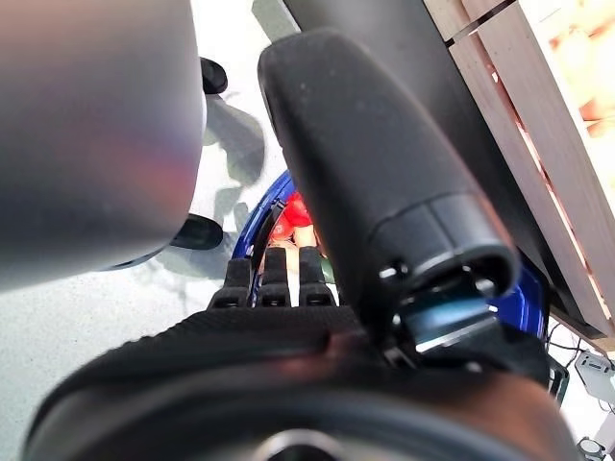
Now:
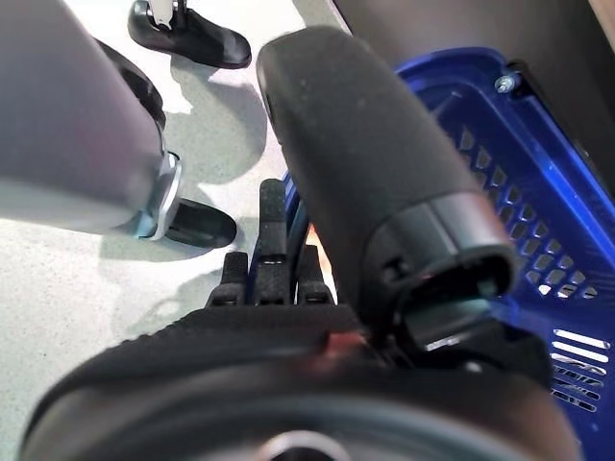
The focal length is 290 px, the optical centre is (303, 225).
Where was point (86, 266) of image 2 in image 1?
[102, 270]
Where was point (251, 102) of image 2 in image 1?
[228, 121]
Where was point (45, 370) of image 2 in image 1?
[78, 352]
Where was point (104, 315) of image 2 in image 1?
[121, 307]
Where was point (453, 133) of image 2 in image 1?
hidden
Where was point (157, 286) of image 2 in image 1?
[161, 282]
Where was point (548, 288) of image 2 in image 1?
hidden
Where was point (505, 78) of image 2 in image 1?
hidden
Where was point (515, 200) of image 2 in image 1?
hidden
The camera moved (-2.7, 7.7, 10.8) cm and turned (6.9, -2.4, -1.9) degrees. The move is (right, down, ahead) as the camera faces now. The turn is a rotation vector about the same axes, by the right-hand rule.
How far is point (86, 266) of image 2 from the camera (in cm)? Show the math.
Match in image 1: (102, 270)
Lens distortion: small
Corrected for the turn = (102, 270) rotated by (-6.9, 2.4, 1.9) degrees = (113, 298)
Disparity in y = 298 - 266 = 32 px
Pixels from centre = 298 - 225 = 73 px
Depth = (focal length · move down - pixels from centre · move ahead) / disparity = (290 · 7.7 - 73 · 10.8) / 32 = (2233 - 788.4) / 32 = 1444.6 / 32 = 45.1 cm
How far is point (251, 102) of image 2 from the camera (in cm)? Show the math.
Match in image 1: (228, 121)
Lens distortion: small
Corrected for the turn = (228, 121) rotated by (-6.9, 2.4, 1.9) degrees = (246, 158)
Disparity in y = 158 - 102 = 56 px
Pixels from centre = 158 - 225 = -67 px
Depth = (focal length · move down - pixels from centre · move ahead) / disparity = (290 · 7.7 - (-67) · 10.8) / 56 = (2233 - (-723.6)) / 56 = 2956.6 / 56 = 52.8 cm
